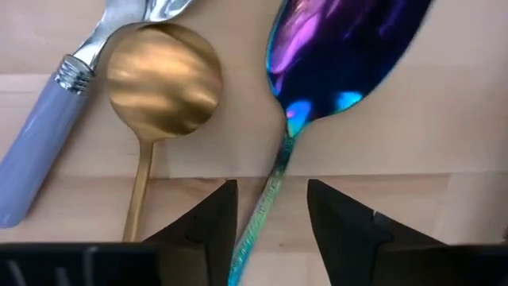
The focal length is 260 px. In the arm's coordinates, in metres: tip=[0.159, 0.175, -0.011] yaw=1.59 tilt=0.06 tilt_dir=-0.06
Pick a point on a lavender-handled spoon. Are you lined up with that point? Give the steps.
Lavender-handled spoon: pixel (40, 151)
Spot straight below the gripper: (275, 180)
Error right in the image ≈ -0.099 m
Error up in the image ≈ 0.015 m
Image right, in the arm's axes = (cos(yaw), sin(yaw)) = (cos(1.59), sin(1.59)) = (-0.019, 1.000)
Image up, in the arm's axes = (-sin(yaw), cos(yaw)) = (-1.000, -0.019)
Move = error right × image right + error up × image up = -0.099 × (-0.019, 1.000) + 0.015 × (-1.000, -0.019) = (-0.013, -0.099) m
New position = tip + move = (0.159, 0.175) + (-0.013, -0.099) = (0.146, 0.076) m
Distance to move = √((-0.013)² + (-0.099)²) = 0.100 m
Lined up (within 0.02 m)? 0.100 ≥ 0.02, so no
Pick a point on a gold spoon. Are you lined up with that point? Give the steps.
Gold spoon: pixel (163, 79)
Spot straight below the gripper: (275, 180)
Error right in the image ≈ -0.042 m
Error up in the image ≈ 0.045 m
Image right, in the arm's axes = (cos(yaw), sin(yaw)) = (cos(1.59), sin(1.59)) = (-0.019, 1.000)
Image up, in the arm's axes = (-sin(yaw), cos(yaw)) = (-1.000, -0.019)
Move = error right × image right + error up × image up = -0.042 × (-0.019, 1.000) + 0.045 × (-1.000, -0.019) = (-0.044, -0.043) m
New position = tip + move = (0.159, 0.175) + (-0.044, -0.043) = (0.115, 0.132) m
Distance to move = √((-0.044)² + (-0.043)²) = 0.062 m
Lined up (within 0.02 m)? 0.062 ≥ 0.02, so no
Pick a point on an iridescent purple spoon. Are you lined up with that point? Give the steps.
Iridescent purple spoon: pixel (341, 55)
Spot straight below the gripper: (275, 180)
Error right in the image ≈ 0.020 m
Error up in the image ≈ 0.054 m
Image right, in the arm's axes = (cos(yaw), sin(yaw)) = (cos(1.59), sin(1.59)) = (-0.019, 1.000)
Image up, in the arm's axes = (-sin(yaw), cos(yaw)) = (-1.000, -0.019)
Move = error right × image right + error up × image up = 0.020 × (-0.019, 1.000) + 0.054 × (-1.000, -0.019) = (-0.054, 0.019) m
New position = tip + move = (0.159, 0.175) + (-0.054, 0.019) = (0.105, 0.194) m
Distance to move = √((-0.054)² + 0.019²) = 0.057 m
Lined up (within 0.02 m)? 0.057 ≥ 0.02, so no
